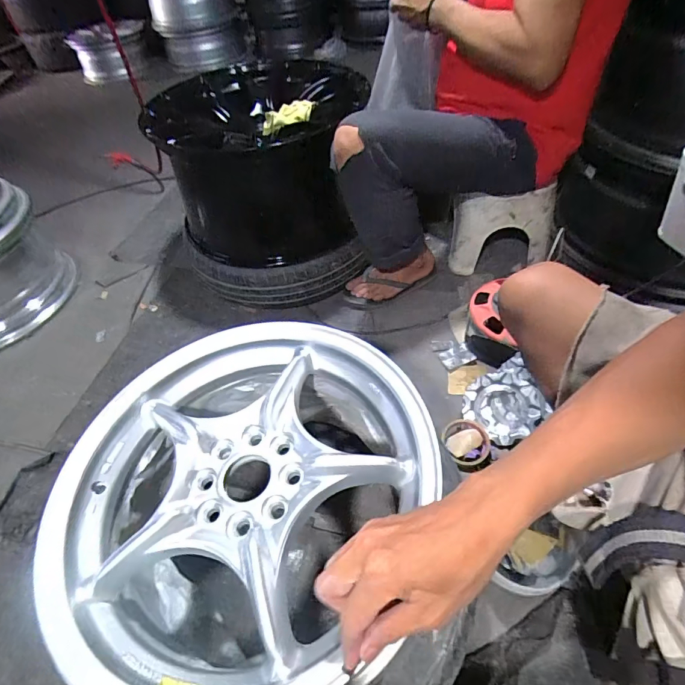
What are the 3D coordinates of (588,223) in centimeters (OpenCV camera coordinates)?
(57.7, -27.8, 96.8)

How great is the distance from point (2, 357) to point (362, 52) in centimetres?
189.6

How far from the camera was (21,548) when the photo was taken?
720 millimetres

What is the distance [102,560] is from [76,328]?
79.8cm

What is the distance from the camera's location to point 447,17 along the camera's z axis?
0.747 meters

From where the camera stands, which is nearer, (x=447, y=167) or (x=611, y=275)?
(x=447, y=167)

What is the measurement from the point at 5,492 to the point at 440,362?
0.906 m

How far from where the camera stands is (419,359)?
93.5 cm

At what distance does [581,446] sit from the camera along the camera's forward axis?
1.014 ft

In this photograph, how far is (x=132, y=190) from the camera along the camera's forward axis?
1379 mm

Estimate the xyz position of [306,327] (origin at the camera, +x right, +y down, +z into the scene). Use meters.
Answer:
(-0.048, -0.021, 0.553)

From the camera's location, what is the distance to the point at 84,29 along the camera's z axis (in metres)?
1.814

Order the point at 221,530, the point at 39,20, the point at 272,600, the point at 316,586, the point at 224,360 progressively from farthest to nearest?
the point at 39,20 → the point at 224,360 → the point at 221,530 → the point at 272,600 → the point at 316,586

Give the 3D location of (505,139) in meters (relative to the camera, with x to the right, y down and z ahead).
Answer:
(0.308, -0.383, 0.780)

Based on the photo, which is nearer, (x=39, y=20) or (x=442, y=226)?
(x=442, y=226)

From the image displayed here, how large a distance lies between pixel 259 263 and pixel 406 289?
368 mm

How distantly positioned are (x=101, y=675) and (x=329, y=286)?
0.813 meters

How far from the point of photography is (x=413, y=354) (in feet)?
3.093

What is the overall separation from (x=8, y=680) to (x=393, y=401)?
0.734 meters

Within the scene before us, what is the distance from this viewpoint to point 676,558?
0.335 m

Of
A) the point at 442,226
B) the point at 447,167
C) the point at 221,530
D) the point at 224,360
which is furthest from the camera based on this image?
the point at 442,226

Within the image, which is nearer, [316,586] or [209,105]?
[316,586]

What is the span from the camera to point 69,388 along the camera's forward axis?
3.075 feet
